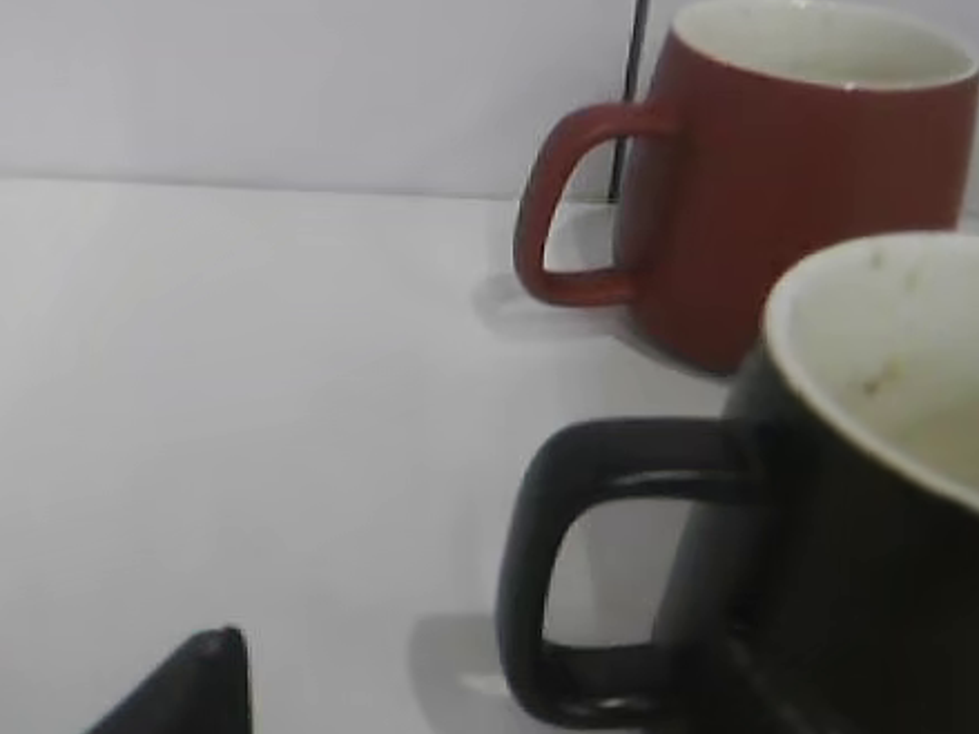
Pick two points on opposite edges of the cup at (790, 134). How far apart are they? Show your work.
True size ≈ 12.7 cm
Edge pixels: (541, 299), (943, 34)
Apparent size = √((943 − 541)² + (299 − 34)²) = 481 px
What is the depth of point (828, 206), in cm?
26.4
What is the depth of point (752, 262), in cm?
27.5
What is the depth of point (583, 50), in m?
0.363
